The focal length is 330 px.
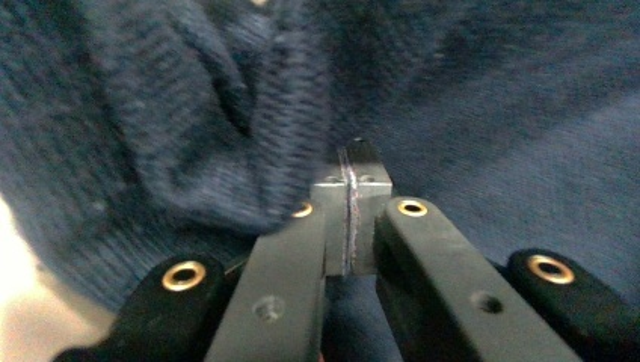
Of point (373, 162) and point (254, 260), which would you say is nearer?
point (254, 260)

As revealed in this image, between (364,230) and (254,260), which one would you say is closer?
(254,260)

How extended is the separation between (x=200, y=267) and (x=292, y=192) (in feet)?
0.096

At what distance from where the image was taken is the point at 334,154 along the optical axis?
0.103 meters

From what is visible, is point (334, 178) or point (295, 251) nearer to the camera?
point (295, 251)

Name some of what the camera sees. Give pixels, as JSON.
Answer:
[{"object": "dark sweater", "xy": [470, 113]}]

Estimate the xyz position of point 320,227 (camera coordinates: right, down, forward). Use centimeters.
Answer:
(0.1, 1.1, 7.5)

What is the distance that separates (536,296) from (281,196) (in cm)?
5.6

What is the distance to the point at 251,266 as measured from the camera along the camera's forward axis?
6.2 centimetres

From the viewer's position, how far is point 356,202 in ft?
0.285

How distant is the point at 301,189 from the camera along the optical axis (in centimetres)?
8.5

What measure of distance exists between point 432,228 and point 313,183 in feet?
0.106

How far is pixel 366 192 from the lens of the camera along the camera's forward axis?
0.282 ft

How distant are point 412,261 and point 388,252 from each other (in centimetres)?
1.5

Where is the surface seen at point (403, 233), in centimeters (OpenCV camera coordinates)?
(1.9, 1.2, 7.2)

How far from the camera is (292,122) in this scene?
86 mm

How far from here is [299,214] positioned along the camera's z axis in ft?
0.263

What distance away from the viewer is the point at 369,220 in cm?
8.8
